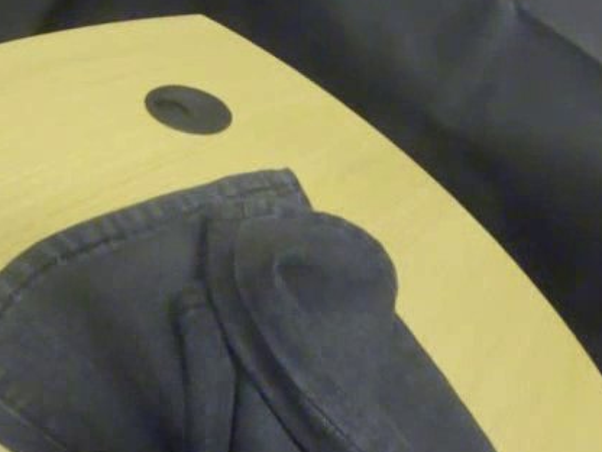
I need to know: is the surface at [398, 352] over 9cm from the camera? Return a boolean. True
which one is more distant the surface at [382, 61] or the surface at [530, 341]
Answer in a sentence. Comparing how far the surface at [382, 61] and the surface at [530, 341] are from the camera, the farther is the surface at [382, 61].
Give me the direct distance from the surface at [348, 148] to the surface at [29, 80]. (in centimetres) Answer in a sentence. The 3D distance between the surface at [348, 148] and the surface at [29, 80] comes to 23.3cm.
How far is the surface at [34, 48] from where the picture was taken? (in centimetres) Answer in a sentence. The range from the camera to the surface at [34, 48] is 28.9cm.
